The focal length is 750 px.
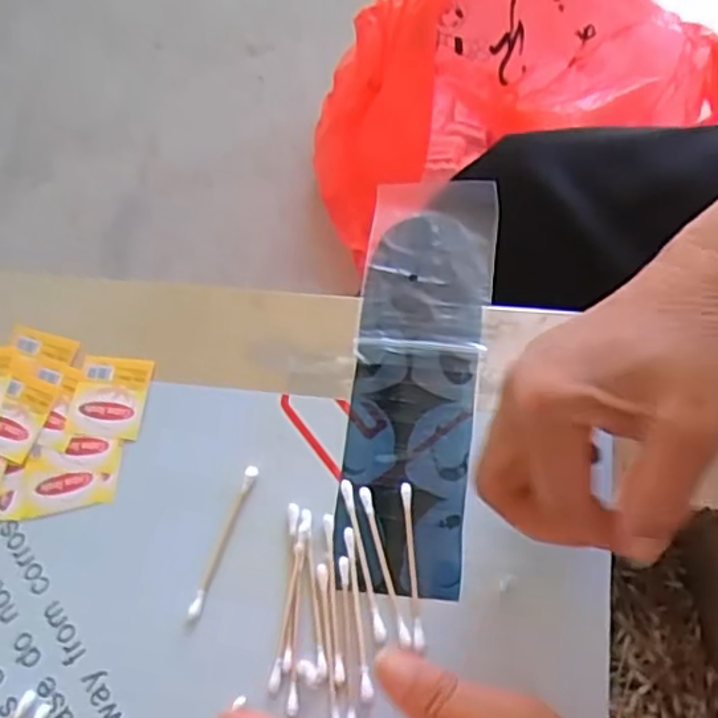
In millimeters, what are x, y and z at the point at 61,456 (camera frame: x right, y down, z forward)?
(-151, 49, 378)

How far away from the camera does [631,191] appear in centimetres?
37.1

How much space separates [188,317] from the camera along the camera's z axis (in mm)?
398

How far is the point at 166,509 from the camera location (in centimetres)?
36.3

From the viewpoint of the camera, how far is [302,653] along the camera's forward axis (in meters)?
0.329

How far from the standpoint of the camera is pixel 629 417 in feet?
0.819

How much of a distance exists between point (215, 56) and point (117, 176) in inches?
9.67

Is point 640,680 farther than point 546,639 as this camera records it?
Yes

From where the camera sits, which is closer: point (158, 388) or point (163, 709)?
point (163, 709)

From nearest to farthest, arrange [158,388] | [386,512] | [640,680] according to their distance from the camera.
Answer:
[386,512] < [158,388] < [640,680]

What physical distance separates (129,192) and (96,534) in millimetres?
733

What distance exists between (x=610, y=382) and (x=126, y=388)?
9.72 inches

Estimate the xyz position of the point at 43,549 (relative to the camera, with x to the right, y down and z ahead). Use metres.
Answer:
(-0.154, 0.092, 0.363)

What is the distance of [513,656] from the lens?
1.036 feet

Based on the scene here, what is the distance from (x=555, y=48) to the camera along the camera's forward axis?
819 millimetres

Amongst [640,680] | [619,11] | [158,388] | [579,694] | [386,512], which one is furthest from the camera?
[619,11]

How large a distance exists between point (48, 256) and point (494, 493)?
2.865 ft

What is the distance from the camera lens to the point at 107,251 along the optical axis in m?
1.020

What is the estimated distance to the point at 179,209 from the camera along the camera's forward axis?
1007mm

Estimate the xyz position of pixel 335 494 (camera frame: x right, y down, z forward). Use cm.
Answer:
(-1.1, 6.5, 35.5)

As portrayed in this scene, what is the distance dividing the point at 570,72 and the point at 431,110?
0.221m

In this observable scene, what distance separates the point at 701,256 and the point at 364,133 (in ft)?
1.707

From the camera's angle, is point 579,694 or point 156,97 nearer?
point 579,694
